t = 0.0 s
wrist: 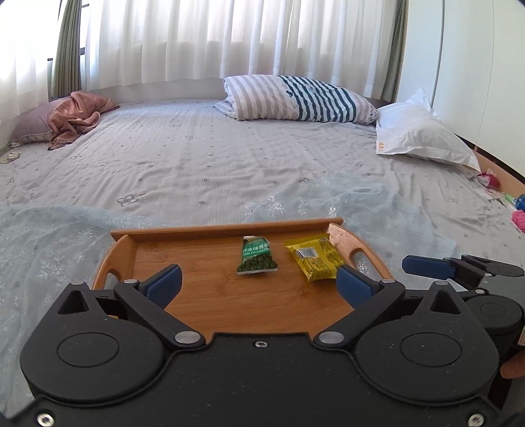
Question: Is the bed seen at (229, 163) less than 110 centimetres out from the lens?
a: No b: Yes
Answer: b

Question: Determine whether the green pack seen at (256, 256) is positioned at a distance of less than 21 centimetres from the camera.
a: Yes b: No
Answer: b

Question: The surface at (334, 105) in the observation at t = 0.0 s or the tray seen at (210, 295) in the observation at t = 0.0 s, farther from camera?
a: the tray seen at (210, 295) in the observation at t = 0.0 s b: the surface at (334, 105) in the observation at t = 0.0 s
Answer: b

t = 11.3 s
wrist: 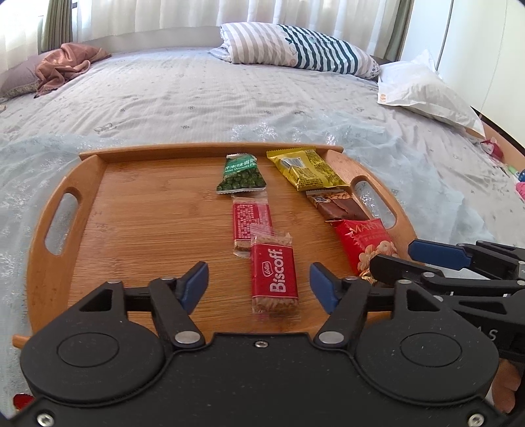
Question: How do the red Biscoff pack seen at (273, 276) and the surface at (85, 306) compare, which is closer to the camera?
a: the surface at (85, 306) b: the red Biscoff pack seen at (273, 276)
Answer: a

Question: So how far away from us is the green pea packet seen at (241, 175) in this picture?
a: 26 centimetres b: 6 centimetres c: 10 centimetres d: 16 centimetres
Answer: a

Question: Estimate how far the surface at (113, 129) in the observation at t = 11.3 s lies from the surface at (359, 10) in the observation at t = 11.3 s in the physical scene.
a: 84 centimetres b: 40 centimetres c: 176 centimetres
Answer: c

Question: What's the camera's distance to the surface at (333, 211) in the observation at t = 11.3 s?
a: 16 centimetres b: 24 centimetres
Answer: b

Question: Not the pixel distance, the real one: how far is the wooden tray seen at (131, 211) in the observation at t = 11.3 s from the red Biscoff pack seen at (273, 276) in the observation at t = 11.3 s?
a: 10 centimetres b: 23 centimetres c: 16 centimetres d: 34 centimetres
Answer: c

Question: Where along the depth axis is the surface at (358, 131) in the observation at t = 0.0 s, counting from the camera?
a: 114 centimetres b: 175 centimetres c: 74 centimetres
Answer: a

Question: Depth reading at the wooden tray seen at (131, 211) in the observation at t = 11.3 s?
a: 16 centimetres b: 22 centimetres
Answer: b

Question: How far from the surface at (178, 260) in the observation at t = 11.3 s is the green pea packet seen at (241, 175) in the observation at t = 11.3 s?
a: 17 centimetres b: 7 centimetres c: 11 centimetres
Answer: c

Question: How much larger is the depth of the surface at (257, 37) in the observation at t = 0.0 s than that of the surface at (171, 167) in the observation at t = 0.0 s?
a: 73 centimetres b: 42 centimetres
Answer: a

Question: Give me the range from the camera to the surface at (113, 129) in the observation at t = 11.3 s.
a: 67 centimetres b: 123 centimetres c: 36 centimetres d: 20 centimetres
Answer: c

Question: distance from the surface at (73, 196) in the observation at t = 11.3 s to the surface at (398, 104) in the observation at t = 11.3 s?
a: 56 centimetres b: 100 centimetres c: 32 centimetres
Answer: b

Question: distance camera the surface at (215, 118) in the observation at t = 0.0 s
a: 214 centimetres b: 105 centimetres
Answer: b

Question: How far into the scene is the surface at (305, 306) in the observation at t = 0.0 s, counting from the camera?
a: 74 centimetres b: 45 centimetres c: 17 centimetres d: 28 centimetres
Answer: d

